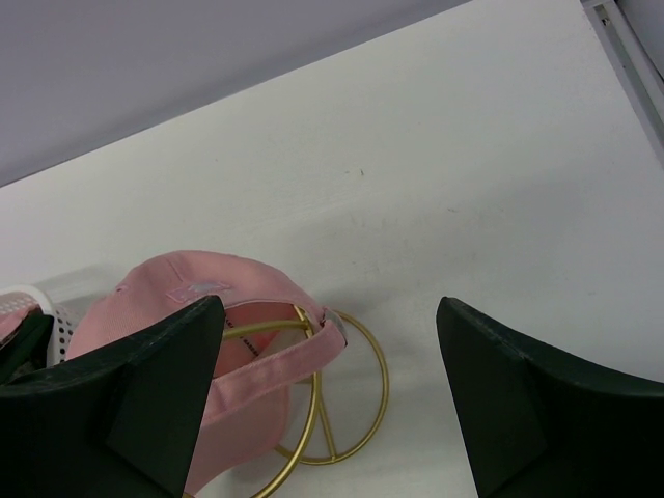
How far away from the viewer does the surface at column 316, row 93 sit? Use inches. about 19.4 in
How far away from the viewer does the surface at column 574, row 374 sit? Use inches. about 3.0 in
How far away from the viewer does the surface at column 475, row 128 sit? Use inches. about 16.3 in
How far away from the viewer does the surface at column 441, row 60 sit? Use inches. about 17.7 in
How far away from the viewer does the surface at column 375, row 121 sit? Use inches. about 18.0 in
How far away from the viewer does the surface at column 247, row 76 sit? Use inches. about 21.1 in
